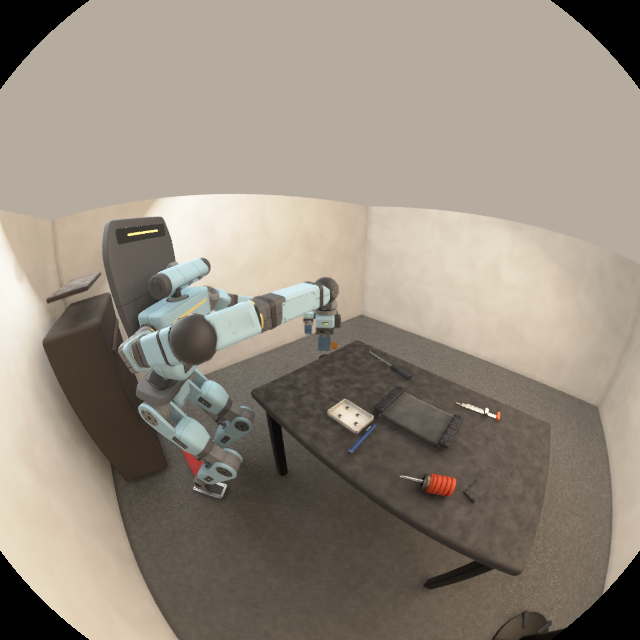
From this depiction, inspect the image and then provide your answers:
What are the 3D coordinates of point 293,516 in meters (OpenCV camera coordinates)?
(-0.163, 1.208, 1.106)

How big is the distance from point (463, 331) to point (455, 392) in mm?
2263

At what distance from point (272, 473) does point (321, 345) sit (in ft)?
4.123

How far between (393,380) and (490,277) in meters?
2.346

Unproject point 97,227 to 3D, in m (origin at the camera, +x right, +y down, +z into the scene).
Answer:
(-1.858, -0.773, 1.254)

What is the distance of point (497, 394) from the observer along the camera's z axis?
2.076m

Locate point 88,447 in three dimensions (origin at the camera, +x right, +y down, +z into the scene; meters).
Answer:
(-1.594, 0.878, 0.900)

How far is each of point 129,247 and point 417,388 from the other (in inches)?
57.69

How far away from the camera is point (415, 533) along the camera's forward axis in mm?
942

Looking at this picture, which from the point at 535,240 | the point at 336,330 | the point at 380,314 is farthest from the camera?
the point at 380,314

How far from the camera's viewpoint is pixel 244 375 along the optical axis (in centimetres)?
248.7

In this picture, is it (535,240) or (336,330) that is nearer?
(535,240)

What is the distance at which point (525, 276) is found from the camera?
2.102 m

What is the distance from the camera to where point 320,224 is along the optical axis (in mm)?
2974

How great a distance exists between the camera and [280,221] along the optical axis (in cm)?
255.2

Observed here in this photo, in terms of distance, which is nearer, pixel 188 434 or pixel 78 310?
pixel 188 434

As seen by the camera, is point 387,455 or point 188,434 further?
point 188,434

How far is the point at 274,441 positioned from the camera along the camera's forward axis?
1.224m

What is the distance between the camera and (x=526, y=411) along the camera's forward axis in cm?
174.3

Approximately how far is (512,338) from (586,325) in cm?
110.3

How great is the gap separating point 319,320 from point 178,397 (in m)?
0.850

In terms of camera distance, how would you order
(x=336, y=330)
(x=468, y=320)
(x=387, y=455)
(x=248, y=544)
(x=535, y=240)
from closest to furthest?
1. (x=387, y=455)
2. (x=248, y=544)
3. (x=535, y=240)
4. (x=468, y=320)
5. (x=336, y=330)

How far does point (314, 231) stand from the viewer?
115.87 inches
